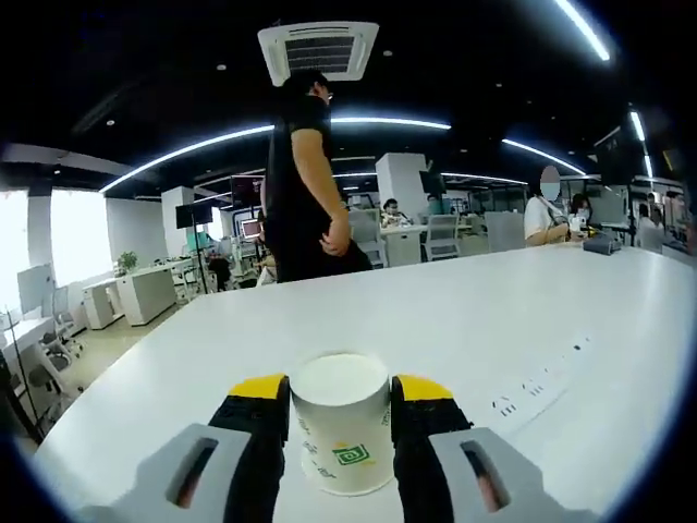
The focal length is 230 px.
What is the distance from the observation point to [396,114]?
318.2cm

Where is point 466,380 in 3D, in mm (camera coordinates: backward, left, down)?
(-186, -117, 105)

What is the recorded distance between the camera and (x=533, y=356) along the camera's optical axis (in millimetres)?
187

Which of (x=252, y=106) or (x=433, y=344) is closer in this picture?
(x=433, y=344)

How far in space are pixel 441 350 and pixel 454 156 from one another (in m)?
6.32

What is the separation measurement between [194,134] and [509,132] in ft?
19.49

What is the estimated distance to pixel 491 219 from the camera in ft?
4.44

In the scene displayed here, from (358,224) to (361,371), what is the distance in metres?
2.08

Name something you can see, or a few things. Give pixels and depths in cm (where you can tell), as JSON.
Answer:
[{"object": "standing person", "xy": [304, 184]}, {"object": "white table", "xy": [523, 316], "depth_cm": 28.1}]

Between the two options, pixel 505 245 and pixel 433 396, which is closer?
pixel 433 396

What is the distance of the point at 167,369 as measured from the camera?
228 millimetres

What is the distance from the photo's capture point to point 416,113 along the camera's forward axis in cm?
313.6

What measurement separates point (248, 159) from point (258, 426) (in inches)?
217.76

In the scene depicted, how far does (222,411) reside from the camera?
0.07m

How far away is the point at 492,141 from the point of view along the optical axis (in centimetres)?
380.0

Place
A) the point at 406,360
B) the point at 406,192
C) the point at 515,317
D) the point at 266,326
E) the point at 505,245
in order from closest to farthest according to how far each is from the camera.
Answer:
the point at 406,360
the point at 515,317
the point at 266,326
the point at 505,245
the point at 406,192

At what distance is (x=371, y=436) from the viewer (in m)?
0.09

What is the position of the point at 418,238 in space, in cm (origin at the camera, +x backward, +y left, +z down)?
(-271.4, -87.8, -43.2)
